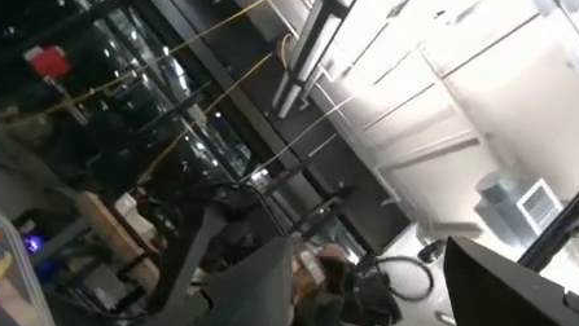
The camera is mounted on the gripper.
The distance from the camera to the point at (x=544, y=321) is 6.0 cm.
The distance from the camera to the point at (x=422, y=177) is 446.4 cm.
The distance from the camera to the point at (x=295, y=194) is 529.2 cm.
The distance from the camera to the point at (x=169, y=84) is 511.1 cm.
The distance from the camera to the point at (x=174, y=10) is 531.2 cm.
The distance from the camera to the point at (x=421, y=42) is 316.7 cm.
